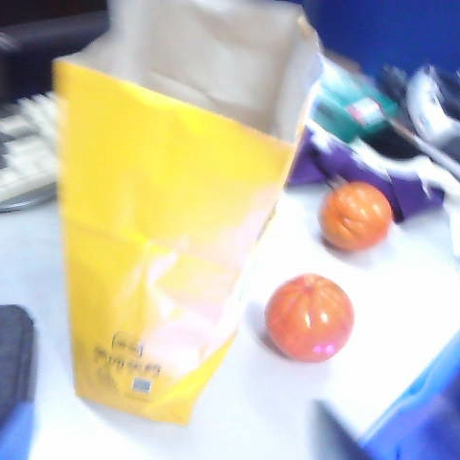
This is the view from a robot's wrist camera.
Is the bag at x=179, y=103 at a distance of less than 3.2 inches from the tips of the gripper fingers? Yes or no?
no
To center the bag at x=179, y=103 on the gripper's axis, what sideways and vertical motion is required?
left 0.2 inches, then up 1.7 inches
